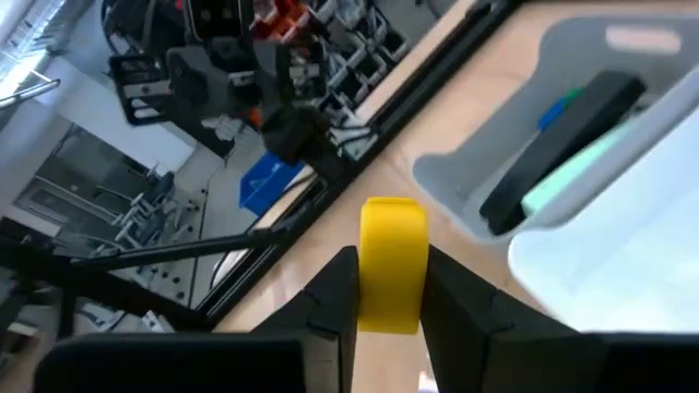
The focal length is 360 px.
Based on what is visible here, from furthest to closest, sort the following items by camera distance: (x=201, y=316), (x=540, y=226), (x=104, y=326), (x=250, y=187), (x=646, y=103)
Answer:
(x=104, y=326) > (x=250, y=187) > (x=201, y=316) > (x=646, y=103) > (x=540, y=226)

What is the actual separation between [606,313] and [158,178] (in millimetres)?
5142

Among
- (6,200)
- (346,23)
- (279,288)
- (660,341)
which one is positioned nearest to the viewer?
(660,341)

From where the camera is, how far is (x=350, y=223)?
50.0 cm

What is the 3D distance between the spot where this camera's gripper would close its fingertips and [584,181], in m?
0.176

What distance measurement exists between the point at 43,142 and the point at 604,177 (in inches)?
213.00

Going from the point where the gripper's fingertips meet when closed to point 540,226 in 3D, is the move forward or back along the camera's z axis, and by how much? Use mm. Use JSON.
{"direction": "forward", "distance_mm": 111}

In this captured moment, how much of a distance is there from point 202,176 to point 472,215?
482.6 centimetres

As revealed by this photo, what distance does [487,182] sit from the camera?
353 millimetres

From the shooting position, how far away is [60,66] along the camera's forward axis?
4.024m

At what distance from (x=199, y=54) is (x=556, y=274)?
1.017 ft

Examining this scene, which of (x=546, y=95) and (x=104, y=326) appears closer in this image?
(x=546, y=95)

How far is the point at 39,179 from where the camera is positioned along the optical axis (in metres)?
3.952

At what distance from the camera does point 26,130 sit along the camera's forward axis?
156.56 inches

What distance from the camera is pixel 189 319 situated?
0.582 metres

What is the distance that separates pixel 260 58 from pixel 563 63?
27.4 centimetres

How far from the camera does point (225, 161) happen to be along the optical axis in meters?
4.553

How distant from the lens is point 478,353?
0.061 meters

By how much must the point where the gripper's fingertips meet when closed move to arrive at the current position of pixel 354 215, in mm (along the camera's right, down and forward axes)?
(-5, 8, 392)

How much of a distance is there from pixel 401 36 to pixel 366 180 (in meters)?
1.845

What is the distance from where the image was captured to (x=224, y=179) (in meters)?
4.032

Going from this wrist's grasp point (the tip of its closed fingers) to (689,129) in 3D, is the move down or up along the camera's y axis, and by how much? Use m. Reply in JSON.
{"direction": "up", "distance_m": 0.061}

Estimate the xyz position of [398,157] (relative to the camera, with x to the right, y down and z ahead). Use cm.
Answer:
(6.9, -5.7, 50.7)

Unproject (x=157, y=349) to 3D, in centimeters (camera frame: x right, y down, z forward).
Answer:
(-1.9, 1.5, 3.4)

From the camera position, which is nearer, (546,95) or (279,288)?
(546,95)

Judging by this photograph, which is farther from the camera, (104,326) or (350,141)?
(104,326)

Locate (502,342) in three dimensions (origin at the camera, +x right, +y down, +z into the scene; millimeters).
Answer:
(24, 22, 54)
